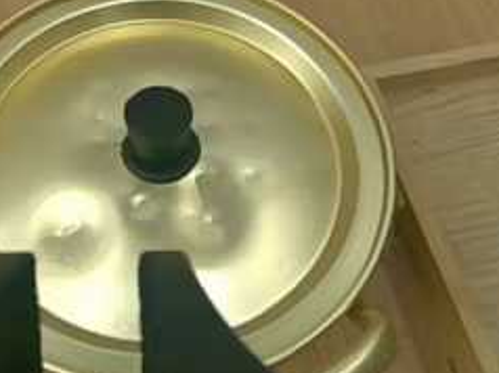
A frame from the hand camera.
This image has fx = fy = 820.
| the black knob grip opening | 2 cm |
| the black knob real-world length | 3 cm |
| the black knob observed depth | 27 cm |
